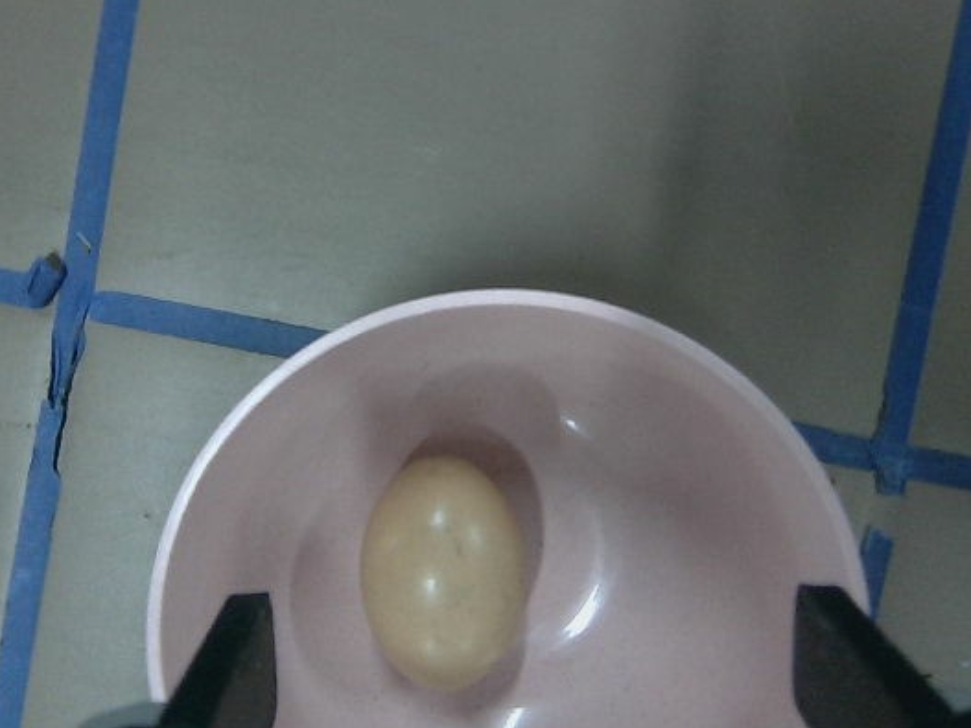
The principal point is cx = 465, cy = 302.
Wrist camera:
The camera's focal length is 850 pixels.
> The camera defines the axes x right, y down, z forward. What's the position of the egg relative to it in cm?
-0.5, 5.7, 20.7
